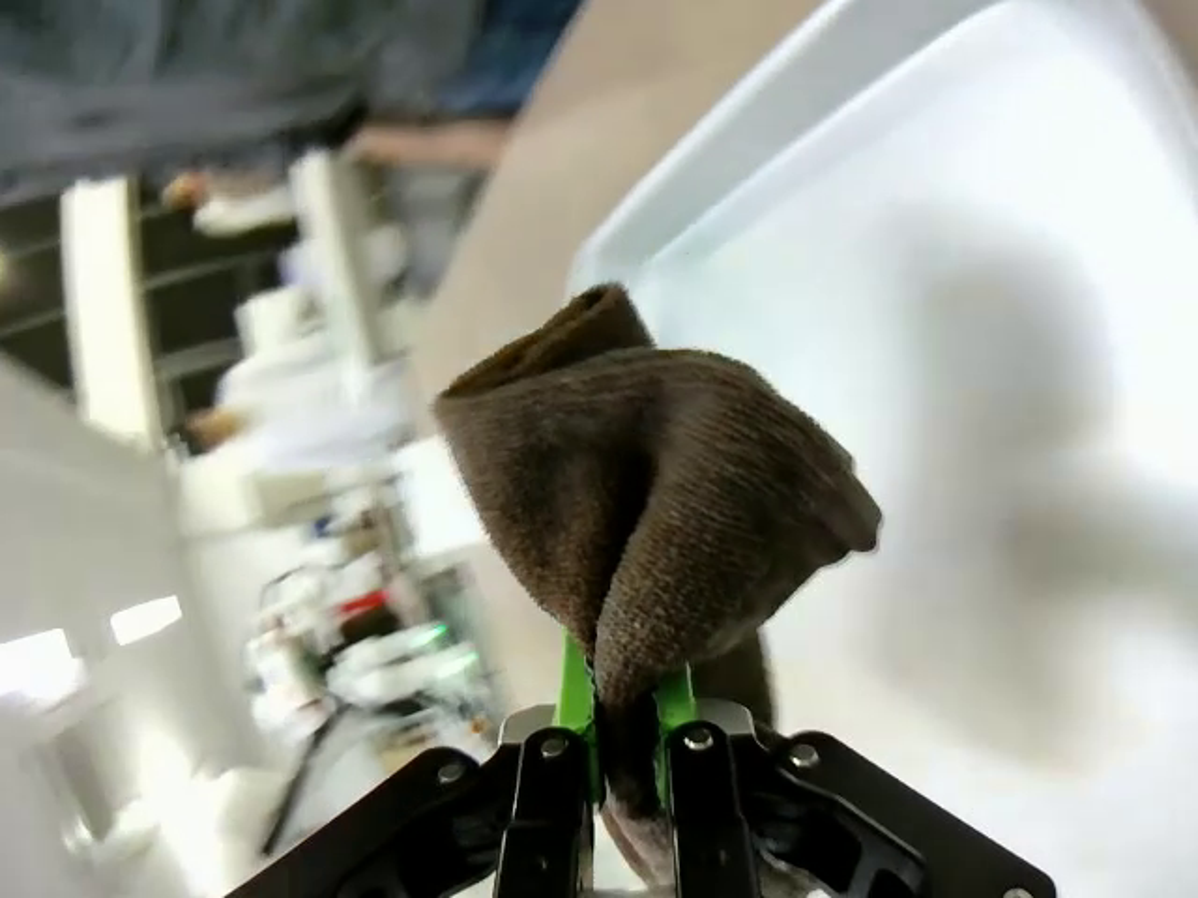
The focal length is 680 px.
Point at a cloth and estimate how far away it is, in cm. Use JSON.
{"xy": [656, 494], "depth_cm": 11.6}
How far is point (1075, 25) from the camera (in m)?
0.108
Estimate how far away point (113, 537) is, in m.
3.549
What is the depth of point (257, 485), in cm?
562.8
